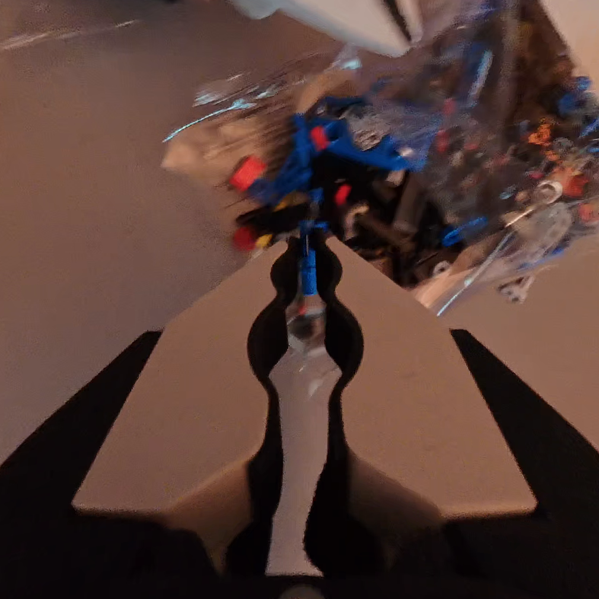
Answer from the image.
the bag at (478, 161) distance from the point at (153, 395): 190 millimetres.
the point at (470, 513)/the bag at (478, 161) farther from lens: The bag at (478, 161).
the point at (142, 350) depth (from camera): 91 millimetres.
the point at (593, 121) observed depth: 232 millimetres.
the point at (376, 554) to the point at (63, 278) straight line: 177 millimetres.
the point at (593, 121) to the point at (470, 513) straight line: 239 millimetres.
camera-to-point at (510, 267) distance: 223 millimetres.
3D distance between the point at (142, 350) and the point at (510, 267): 186 millimetres.
